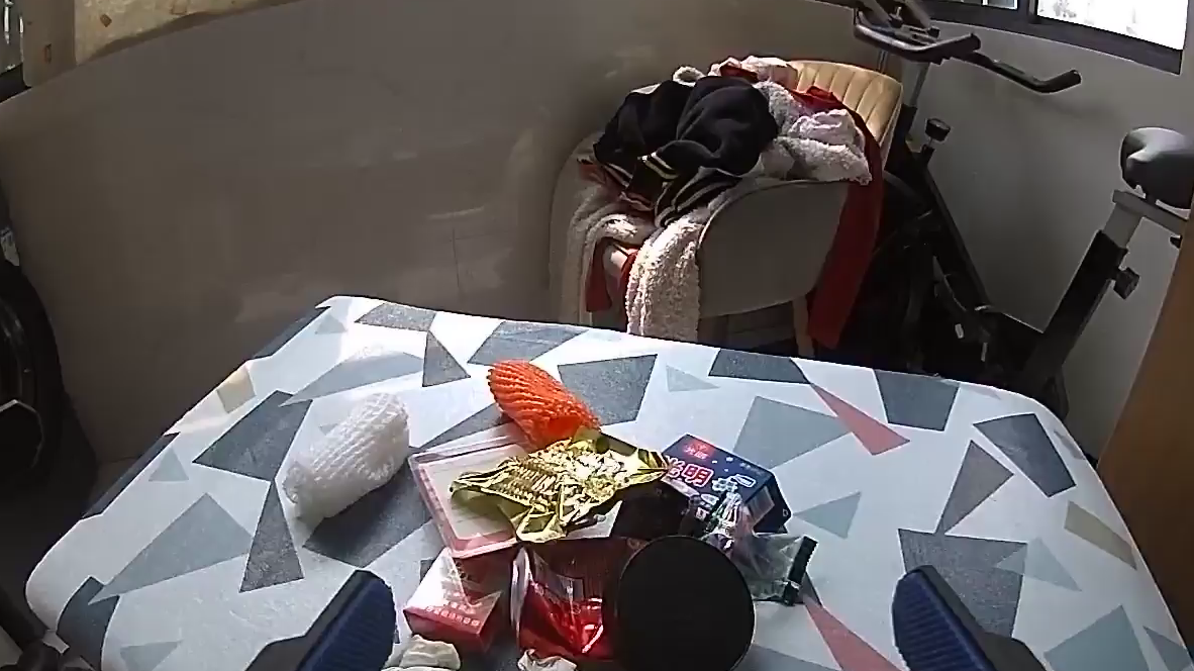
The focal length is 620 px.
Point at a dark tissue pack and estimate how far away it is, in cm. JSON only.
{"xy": [704, 470], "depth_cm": 46.8}
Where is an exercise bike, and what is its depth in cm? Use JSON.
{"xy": [906, 274], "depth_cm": 128.0}
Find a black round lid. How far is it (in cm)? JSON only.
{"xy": [682, 606], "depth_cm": 34.9}
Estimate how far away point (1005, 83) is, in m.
1.148
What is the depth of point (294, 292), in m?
1.266
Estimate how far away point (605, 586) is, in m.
0.353
